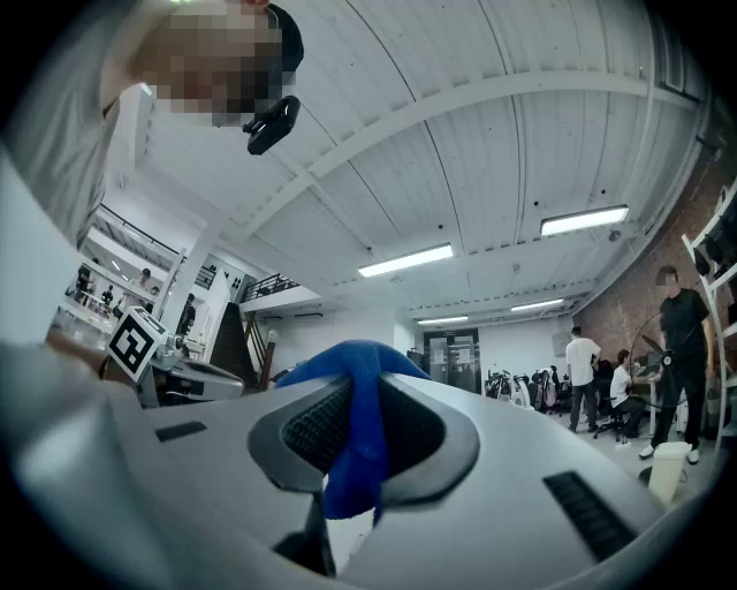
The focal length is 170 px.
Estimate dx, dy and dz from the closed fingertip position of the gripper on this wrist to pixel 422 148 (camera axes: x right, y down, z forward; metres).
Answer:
(0.441, -1.248, 1.085)

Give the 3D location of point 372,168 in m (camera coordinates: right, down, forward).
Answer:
(0.021, -1.123, 1.420)

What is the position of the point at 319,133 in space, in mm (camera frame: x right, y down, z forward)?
(-418, -1296, 1116)

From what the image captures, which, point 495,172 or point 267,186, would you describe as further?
point 267,186

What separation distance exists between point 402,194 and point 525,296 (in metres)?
3.740

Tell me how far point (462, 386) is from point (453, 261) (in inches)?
163.17

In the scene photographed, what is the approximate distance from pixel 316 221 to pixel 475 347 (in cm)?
540.7

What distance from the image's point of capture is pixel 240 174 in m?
1.387

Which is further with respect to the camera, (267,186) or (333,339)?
(333,339)

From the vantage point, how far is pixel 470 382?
4393 mm

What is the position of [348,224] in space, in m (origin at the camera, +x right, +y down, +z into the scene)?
(-0.271, -0.821, 2.071)

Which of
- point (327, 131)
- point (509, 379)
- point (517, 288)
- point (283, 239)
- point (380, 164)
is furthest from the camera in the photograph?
point (517, 288)

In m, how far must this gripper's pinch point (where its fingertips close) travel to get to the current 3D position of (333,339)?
4.369

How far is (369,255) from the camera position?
2.597 meters

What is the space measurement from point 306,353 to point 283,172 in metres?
4.169

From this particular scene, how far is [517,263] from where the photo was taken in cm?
233.0

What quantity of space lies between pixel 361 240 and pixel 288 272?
1.424 metres

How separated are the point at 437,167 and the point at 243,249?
2648 mm

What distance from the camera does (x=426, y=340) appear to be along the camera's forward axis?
556.7cm

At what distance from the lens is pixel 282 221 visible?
2.065 m

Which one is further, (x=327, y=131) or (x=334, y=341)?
(x=334, y=341)

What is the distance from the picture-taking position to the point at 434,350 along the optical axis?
17.347 ft

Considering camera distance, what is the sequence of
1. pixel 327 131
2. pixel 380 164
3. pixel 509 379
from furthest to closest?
pixel 509 379 → pixel 380 164 → pixel 327 131

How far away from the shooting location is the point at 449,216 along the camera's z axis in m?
1.795

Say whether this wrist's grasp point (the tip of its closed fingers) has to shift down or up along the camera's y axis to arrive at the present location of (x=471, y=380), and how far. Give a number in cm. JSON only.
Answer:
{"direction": "down", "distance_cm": 261.8}

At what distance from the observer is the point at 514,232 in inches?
71.04

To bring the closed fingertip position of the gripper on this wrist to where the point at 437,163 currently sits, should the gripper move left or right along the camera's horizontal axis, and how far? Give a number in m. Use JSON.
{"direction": "right", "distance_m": 0.599}
